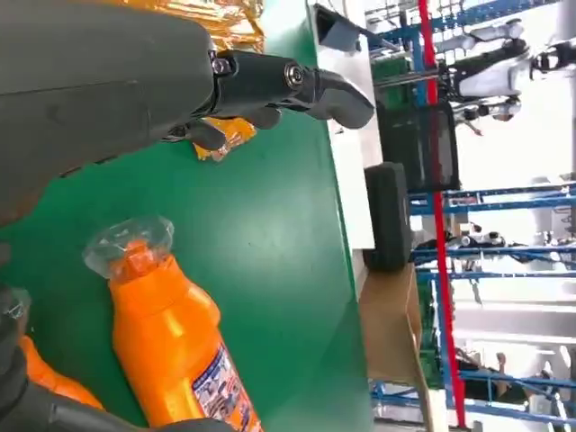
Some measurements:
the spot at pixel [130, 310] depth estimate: 26.2 cm
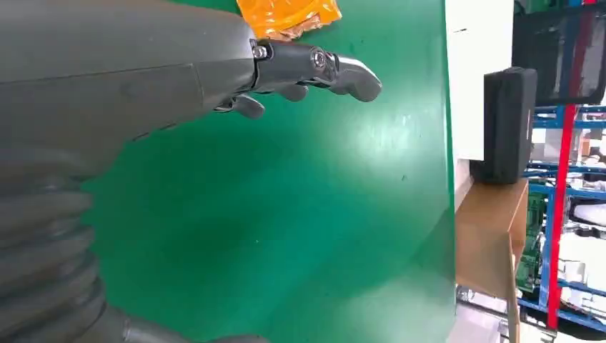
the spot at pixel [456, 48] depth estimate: 58.7 cm
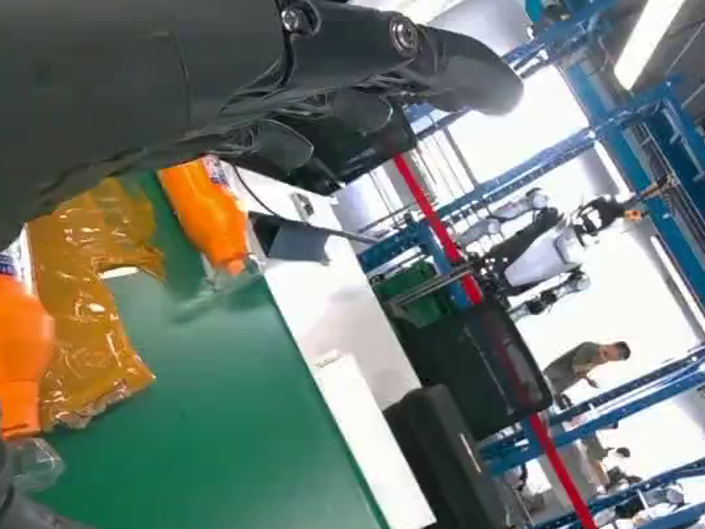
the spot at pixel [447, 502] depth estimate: 90.2 cm
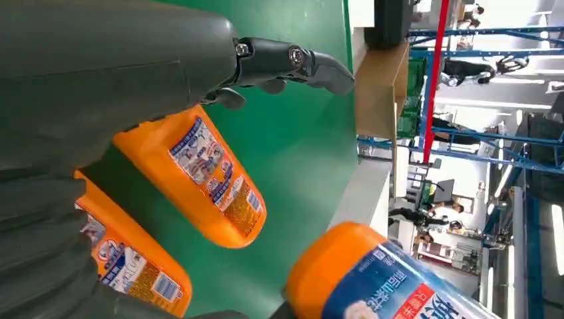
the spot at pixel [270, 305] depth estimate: 55.6 cm
